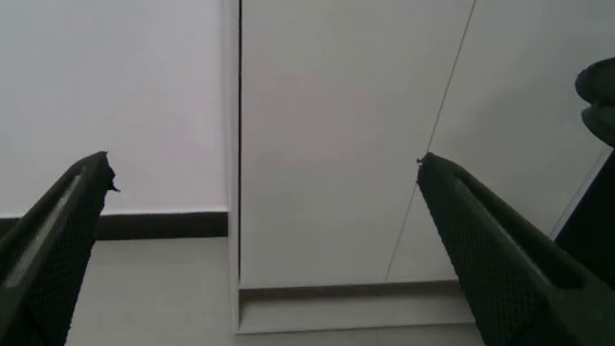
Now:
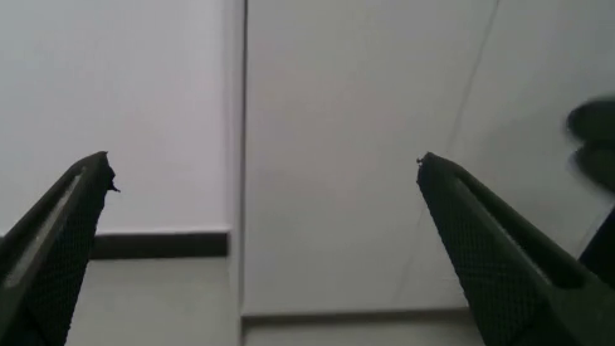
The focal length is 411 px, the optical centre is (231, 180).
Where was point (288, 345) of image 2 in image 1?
[285, 319]
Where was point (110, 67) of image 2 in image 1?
[111, 52]
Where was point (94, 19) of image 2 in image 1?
[96, 6]
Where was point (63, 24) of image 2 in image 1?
[65, 11]
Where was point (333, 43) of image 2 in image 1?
[325, 28]
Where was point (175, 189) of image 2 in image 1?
[175, 171]
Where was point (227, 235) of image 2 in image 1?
[226, 215]
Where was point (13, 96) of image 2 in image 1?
[17, 81]
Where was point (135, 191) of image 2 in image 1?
[136, 174]
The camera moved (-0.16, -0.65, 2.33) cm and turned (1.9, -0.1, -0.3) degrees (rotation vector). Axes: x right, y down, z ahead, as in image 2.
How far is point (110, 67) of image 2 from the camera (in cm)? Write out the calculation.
In image 1: (111, 52)
Lens distortion: small
With the camera's turn undone = (111, 52) rotated by (-1.9, 0.1, 0.3) degrees = (114, 66)
Parallax in x = 114 - 110 = 4 px, too small to triangulate
Depth by eye ~ 56.6 cm
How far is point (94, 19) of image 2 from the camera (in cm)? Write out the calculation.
In image 1: (96, 6)
Lens distortion: small
With the camera's turn undone = (96, 6) rotated by (-1.9, 0.1, 0.3) degrees = (99, 21)
Parallax in x = 99 - 94 = 5 px, too small to triangulate
Depth by eye ~ 53.4 cm
